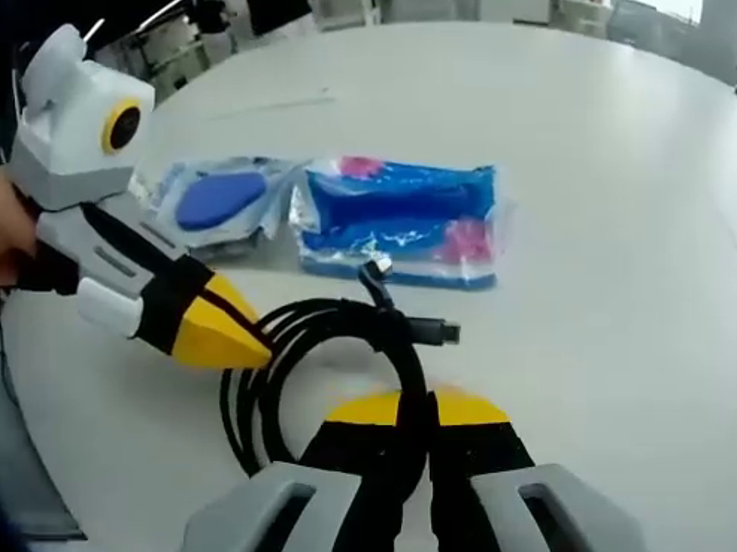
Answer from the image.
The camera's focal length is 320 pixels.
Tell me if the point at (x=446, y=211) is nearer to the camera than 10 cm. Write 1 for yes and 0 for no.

0

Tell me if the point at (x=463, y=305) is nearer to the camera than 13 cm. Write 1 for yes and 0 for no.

0

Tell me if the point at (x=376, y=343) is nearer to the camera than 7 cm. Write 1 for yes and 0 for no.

0

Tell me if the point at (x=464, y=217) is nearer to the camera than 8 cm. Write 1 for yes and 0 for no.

0

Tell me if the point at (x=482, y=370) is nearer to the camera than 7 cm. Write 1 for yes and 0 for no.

0

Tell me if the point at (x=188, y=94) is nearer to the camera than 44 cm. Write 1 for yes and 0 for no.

0

